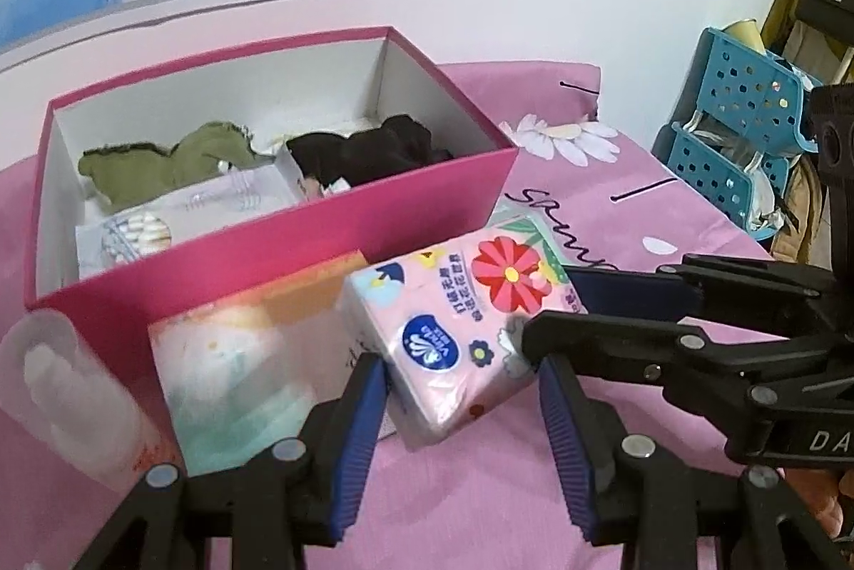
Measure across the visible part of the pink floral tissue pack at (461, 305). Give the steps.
Actual span ≈ 5.1 cm
Edges: (435, 244), (503, 401)
Apparent span = √((503 - 435)² + (401 - 244)²) = 171 px
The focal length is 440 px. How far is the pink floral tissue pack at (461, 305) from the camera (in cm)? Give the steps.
Distance = focal length · actual span / apparent span = 440 · 5.1 / 171 = 13.1 cm
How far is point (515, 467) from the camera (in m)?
0.216
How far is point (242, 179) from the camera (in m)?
0.250
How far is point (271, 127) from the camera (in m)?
0.334
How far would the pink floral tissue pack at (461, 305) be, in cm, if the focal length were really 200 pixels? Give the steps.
Distance = focal length · actual span / apparent span = 200 · 5.1 / 171 = 6.0 cm
